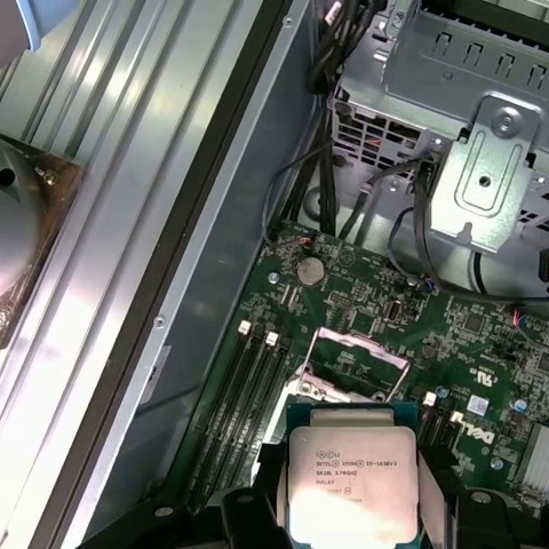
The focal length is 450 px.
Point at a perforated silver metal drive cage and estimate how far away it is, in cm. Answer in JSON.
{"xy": [500, 172], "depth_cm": 25.1}
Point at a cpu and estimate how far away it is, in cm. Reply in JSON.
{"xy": [350, 482], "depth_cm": 14.2}
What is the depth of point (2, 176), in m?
0.333
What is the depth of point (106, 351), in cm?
34.8
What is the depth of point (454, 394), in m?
0.320
